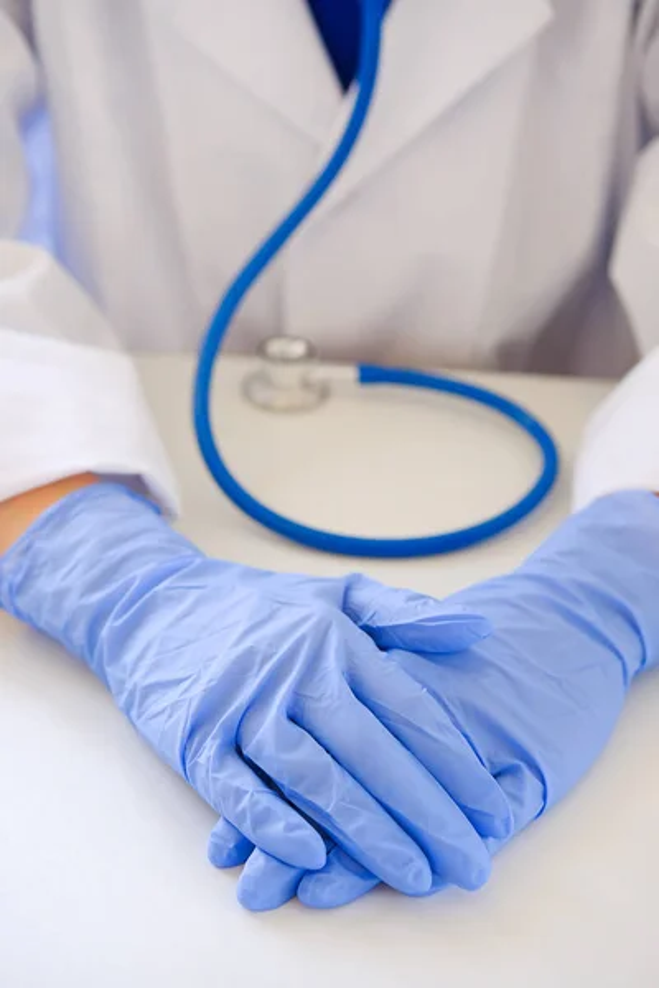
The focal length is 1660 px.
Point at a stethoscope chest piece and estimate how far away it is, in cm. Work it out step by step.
Location: (285, 376)
Opposite edges: (277, 336), (294, 410)
Size in the image = sqrt((294 - 277)^2 + (410 - 336)^2) = 76 px
True size ≈ 3.6 cm
Distance = focal length * true size / size in the image = 1660 * 3.6 / 76 = 78.6 cm
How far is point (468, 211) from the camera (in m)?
0.792
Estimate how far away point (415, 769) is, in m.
0.530
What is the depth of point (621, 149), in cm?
80.9
